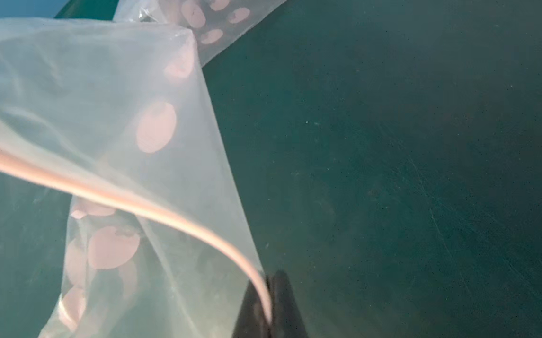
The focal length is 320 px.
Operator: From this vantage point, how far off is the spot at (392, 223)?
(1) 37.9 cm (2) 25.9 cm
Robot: 2
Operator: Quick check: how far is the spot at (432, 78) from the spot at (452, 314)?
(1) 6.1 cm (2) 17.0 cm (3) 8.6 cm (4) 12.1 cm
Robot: 2
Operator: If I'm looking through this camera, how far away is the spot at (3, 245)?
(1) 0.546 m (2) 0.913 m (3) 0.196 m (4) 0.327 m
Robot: 4
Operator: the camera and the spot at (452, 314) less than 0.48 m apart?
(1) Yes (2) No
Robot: 1
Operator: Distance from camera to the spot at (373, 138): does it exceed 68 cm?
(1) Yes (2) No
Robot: 2
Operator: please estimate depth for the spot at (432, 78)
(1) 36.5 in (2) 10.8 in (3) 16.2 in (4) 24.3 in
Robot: 2
